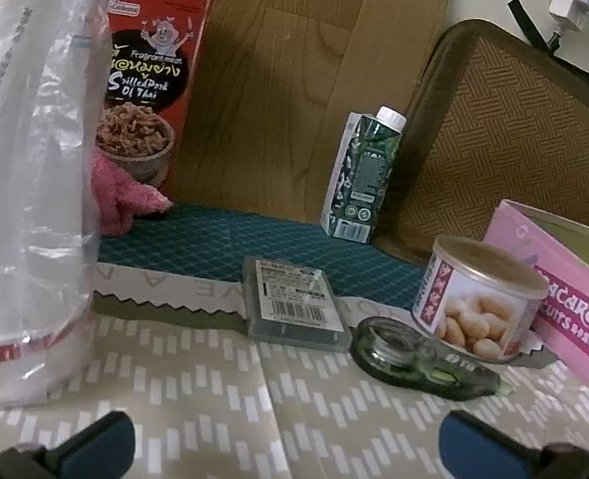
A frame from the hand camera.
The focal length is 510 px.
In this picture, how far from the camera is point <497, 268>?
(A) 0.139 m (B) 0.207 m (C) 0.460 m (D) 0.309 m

D

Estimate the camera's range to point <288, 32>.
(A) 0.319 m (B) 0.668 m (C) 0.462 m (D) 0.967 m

C

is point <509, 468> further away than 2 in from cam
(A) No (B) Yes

B

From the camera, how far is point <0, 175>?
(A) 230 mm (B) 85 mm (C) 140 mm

C

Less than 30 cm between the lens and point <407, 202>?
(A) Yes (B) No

B

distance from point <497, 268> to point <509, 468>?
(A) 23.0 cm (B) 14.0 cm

A

